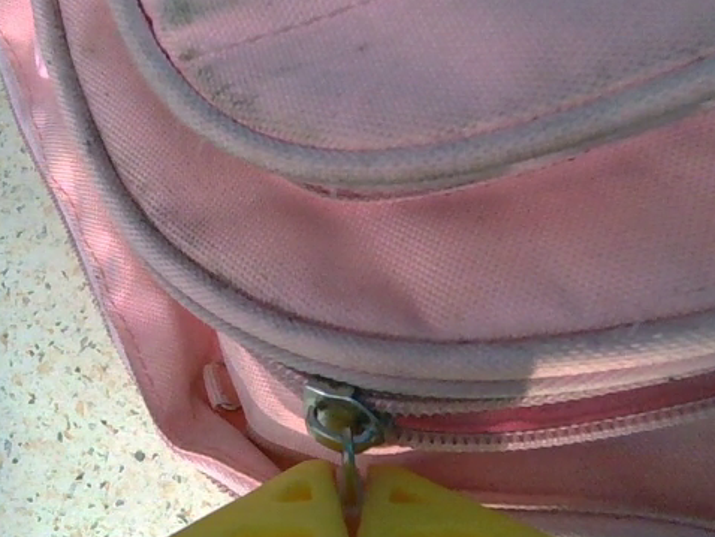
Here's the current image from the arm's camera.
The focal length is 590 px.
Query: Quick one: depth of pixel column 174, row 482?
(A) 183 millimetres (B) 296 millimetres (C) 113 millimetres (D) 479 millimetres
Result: (A) 183 millimetres
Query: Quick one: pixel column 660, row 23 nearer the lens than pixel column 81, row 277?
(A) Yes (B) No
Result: (A) Yes
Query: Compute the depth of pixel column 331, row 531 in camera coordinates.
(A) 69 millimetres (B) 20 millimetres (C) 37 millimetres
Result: (A) 69 millimetres
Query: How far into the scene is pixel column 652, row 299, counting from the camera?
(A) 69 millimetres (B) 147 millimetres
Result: (A) 69 millimetres
